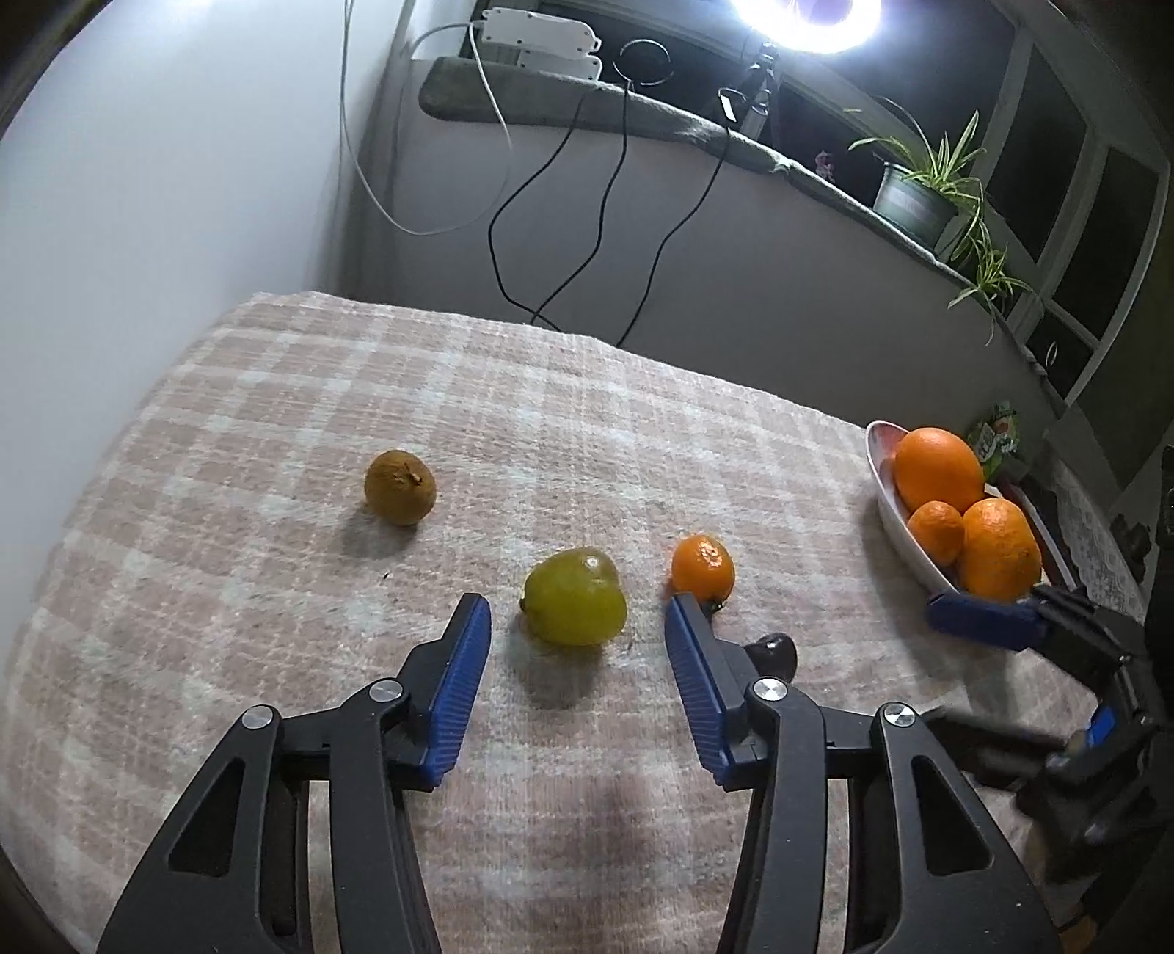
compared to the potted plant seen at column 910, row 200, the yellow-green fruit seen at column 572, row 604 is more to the left in this shot.
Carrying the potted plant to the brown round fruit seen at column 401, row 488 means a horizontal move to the left in the frame.
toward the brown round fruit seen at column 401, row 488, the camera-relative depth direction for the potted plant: closer
